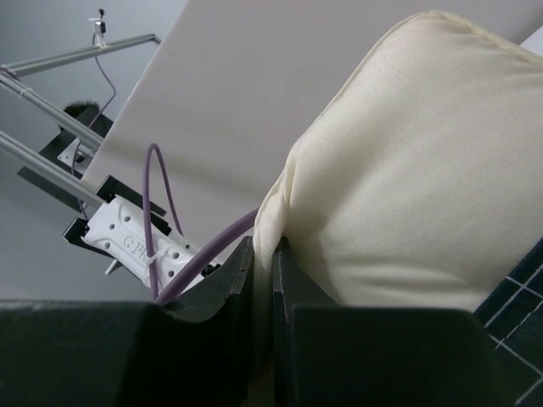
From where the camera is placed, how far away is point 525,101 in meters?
0.14

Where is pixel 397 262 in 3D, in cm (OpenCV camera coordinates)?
(5.0, 2.6, 14.1)

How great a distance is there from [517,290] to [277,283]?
0.351 feet

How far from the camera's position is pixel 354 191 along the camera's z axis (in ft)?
0.48

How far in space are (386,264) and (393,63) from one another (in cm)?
9.0

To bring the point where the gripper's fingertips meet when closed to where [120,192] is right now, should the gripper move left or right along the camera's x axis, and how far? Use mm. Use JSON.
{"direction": "left", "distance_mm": 188}

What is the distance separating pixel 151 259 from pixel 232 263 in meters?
0.27

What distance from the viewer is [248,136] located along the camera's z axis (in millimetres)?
787

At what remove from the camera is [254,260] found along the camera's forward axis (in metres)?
0.12

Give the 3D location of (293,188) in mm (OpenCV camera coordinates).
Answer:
(6, -5, 141)

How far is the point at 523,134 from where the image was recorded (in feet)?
0.45

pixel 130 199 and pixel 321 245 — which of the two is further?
pixel 130 199

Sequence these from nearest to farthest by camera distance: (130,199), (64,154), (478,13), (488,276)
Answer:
(488,276), (130,199), (478,13), (64,154)

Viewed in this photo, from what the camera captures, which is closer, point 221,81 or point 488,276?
point 488,276

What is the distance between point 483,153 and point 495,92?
0.03m

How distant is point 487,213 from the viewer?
13.5cm

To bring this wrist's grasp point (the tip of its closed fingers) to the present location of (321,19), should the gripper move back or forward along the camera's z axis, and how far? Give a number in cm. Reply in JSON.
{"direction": "forward", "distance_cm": 50.3}

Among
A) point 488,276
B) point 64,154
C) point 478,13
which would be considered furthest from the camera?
point 64,154

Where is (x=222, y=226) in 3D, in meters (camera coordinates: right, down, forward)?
(-0.156, 0.071, 0.922)

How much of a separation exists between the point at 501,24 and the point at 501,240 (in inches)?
27.30

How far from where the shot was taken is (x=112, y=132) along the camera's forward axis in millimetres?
812

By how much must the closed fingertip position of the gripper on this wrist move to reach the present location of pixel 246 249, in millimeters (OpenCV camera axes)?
(-6, -1, -25)

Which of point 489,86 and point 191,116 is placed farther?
point 191,116

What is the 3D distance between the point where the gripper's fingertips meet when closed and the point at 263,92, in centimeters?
64.0

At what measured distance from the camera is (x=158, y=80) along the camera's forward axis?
2.445 ft

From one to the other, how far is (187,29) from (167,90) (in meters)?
0.14

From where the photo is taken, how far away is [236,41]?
0.69 meters
